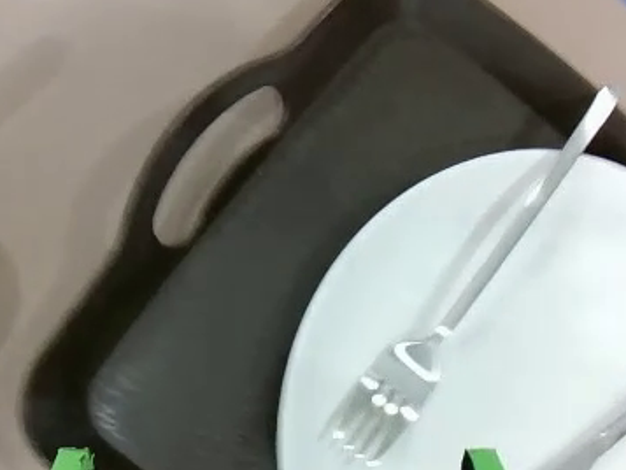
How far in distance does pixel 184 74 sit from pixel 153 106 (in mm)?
22

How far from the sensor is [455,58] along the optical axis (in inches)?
12.02

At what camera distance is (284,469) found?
0.238 m

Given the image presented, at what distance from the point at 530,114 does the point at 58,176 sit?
9.13 inches

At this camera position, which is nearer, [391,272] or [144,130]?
[391,272]

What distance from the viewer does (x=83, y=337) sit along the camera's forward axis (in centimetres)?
24.6

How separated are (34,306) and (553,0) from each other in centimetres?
31.7

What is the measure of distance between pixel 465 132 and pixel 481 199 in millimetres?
45

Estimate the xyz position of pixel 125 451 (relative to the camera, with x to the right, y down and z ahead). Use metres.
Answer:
(-0.080, 0.092, 0.253)

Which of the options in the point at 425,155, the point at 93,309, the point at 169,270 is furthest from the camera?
the point at 425,155

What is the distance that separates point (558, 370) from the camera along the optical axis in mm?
266

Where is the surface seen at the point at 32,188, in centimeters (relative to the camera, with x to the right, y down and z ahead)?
(-13.2, -2.4, 28.0)

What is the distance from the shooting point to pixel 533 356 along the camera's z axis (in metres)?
0.267

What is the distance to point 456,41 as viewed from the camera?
302 millimetres

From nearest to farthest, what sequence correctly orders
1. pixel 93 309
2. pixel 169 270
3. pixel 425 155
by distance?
1. pixel 93 309
2. pixel 169 270
3. pixel 425 155

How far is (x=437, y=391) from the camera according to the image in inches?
10.27

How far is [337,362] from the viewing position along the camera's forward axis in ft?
0.832

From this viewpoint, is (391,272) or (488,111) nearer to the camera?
(391,272)

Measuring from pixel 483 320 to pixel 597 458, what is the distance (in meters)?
0.086

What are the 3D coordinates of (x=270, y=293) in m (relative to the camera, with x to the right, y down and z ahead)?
(-0.018, 0.025, 0.275)

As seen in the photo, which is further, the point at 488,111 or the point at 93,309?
the point at 488,111

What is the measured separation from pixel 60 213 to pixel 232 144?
0.086 metres

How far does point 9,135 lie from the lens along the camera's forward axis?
0.285 metres
